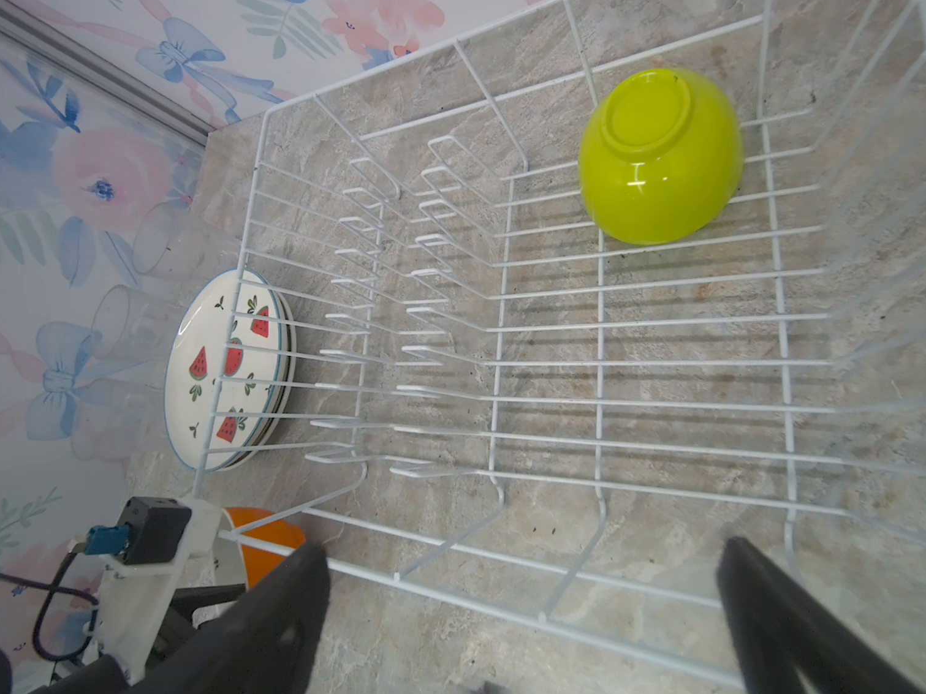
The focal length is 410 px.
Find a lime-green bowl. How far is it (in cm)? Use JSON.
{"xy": [660, 146], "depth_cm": 23.8}
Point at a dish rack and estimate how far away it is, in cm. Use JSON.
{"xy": [749, 380], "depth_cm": 26.8}
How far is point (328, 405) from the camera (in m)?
0.42
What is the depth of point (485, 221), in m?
0.39
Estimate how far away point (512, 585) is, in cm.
30.7
